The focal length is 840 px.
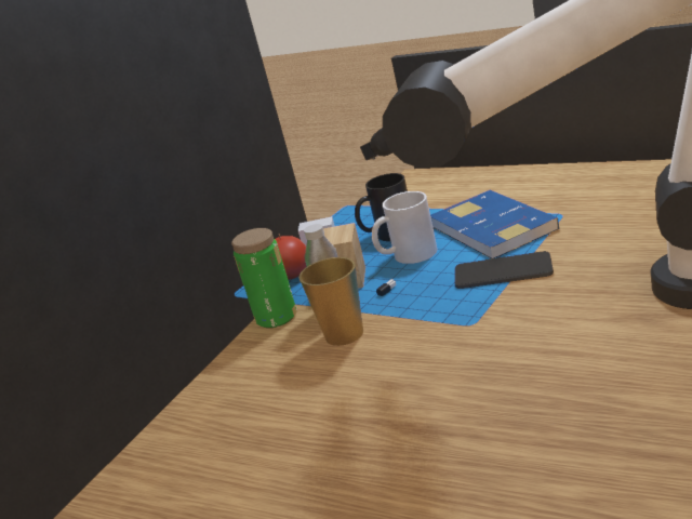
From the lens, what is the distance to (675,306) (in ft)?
3.707

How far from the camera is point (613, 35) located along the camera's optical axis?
2.998 feet

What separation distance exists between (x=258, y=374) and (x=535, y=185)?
2.292ft

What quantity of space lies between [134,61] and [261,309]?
0.570 m

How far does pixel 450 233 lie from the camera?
4.895 feet

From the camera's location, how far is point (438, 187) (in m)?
1.719

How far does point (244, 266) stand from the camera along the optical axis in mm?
1300

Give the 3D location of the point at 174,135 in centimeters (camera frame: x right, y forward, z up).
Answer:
(-33.9, 166.5, 24.5)

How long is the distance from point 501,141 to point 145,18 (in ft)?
2.513

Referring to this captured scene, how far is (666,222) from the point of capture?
107.6 cm

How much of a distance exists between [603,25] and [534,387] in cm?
44.3

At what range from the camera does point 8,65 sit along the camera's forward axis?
1.336 meters

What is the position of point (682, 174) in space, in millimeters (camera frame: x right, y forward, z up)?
(434, 1064, 109)

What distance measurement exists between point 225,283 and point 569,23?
3.547ft

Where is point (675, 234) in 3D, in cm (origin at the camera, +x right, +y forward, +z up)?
(43.0, 108.1, 3.3)

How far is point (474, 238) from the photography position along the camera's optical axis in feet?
4.643

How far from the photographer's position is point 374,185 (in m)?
1.553

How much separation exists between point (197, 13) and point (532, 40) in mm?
992
